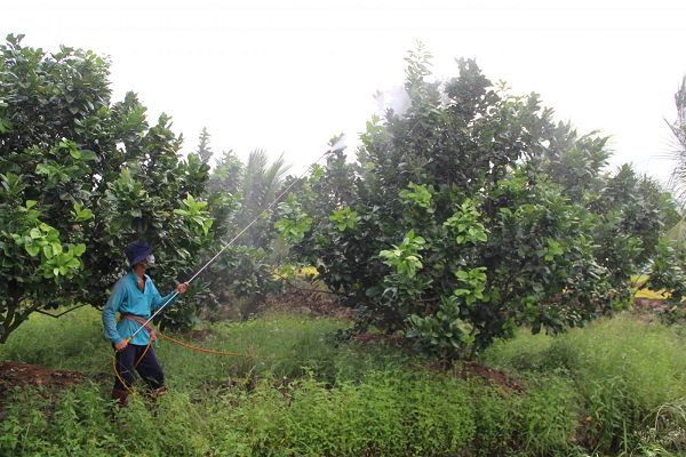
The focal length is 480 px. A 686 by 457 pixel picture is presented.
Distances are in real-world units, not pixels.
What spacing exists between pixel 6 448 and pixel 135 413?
81cm

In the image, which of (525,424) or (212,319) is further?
(212,319)

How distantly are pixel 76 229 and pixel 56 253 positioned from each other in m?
0.94

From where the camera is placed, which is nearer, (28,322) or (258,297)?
(28,322)

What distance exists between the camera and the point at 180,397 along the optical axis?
395 centimetres

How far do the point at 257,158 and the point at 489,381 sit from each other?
668 cm

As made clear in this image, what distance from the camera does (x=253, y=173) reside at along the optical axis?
9.41 meters

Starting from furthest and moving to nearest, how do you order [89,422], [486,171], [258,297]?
[258,297] > [486,171] > [89,422]

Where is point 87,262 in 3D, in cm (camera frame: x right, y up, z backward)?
(-226, -30, -423)

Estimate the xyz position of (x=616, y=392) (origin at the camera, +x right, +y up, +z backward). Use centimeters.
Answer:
(278, -167, -487)

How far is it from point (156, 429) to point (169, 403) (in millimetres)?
298

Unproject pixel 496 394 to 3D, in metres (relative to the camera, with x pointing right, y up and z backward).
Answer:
(1.45, -1.57, -4.51)

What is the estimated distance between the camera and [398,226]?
15.8 feet

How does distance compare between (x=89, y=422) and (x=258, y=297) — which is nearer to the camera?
(x=89, y=422)

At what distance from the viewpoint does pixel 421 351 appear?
14.7 ft

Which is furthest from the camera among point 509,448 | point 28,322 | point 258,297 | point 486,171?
point 258,297

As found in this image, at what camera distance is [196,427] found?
12.1 ft

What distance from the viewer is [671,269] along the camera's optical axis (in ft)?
20.7

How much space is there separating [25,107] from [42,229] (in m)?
1.54

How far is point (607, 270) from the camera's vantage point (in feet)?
19.0

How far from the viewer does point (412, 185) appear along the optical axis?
4543 millimetres

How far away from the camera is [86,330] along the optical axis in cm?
611

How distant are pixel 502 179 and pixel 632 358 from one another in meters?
2.58
